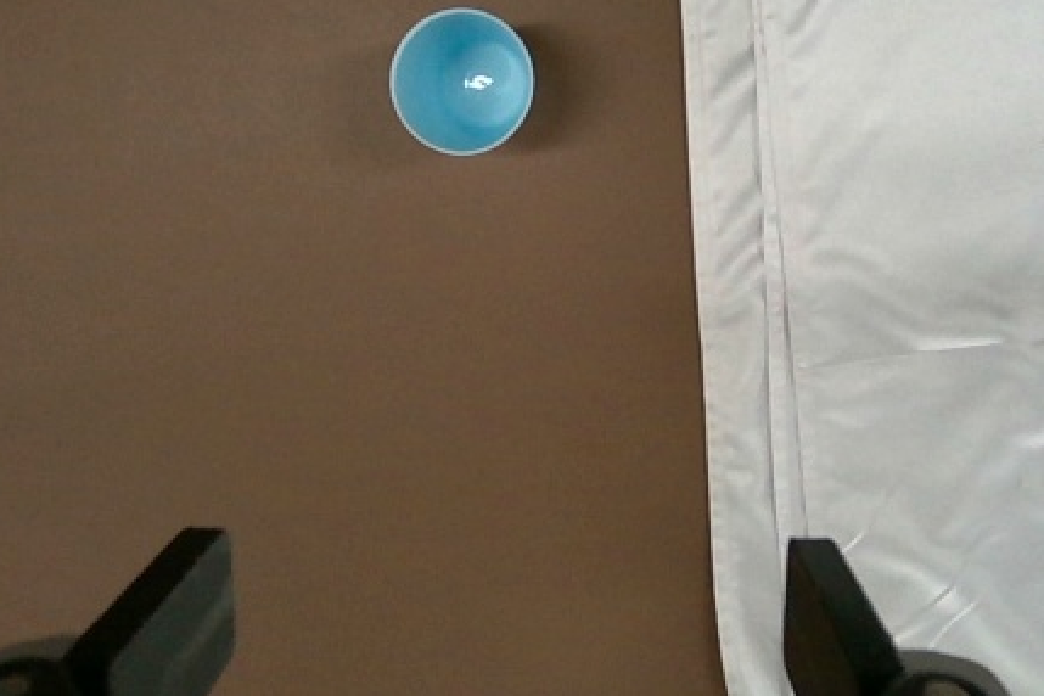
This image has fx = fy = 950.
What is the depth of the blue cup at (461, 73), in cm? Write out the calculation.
Actual size ≈ 8.1 cm
Opposite edges: (461, 8), (461, 154)
Size in pixels = 154 − 8 = 146 px
Distance = focal length × actual size / size in pixels = 950 × 8.1 / 146 = 52.7 cm
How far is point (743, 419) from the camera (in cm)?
59.2
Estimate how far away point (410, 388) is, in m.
0.604
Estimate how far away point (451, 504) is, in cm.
61.2
